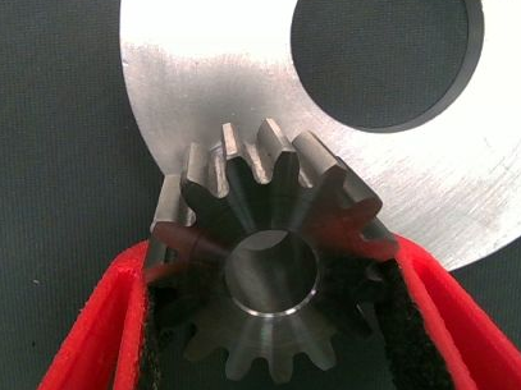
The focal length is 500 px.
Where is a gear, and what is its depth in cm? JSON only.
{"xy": [269, 284], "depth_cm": 8.6}
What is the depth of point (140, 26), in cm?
12.5
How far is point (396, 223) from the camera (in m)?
0.14
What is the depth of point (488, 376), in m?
0.07
